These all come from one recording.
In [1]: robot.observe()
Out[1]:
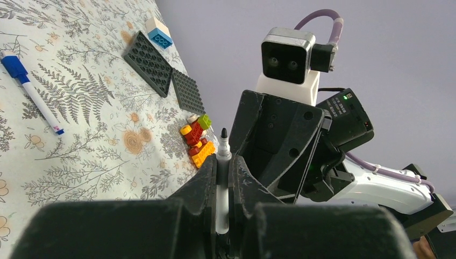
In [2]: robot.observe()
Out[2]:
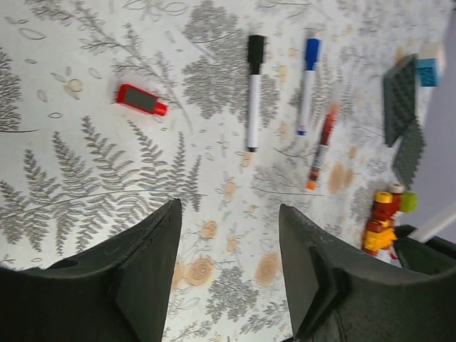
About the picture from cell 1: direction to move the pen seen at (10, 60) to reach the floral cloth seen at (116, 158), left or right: right
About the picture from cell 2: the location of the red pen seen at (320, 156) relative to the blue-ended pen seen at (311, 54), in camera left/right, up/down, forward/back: 2 centimeters right, 11 centimeters down and 6 centimeters forward
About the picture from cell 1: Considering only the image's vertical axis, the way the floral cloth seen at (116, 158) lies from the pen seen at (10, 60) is down.
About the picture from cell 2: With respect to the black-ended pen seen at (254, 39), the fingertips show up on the left side of the frame.
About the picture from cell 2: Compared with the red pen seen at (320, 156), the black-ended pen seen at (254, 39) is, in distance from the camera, closer.
